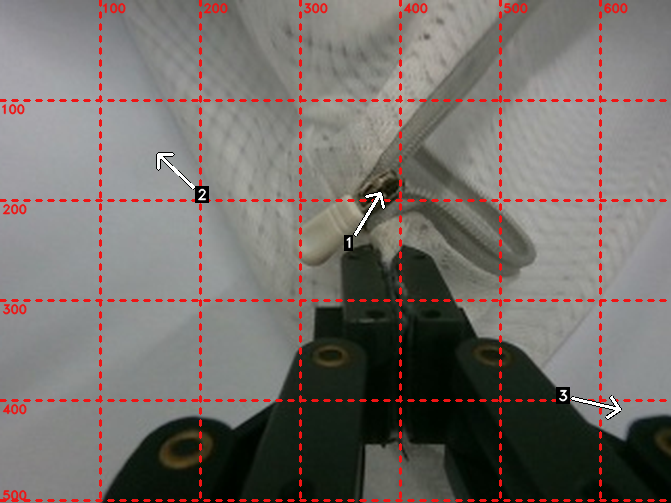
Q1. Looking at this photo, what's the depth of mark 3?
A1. Approx. 5.4 in.

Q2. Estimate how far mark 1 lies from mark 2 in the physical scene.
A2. Approx. 3.2 in.

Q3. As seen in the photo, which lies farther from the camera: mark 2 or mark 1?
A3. Mark 2.

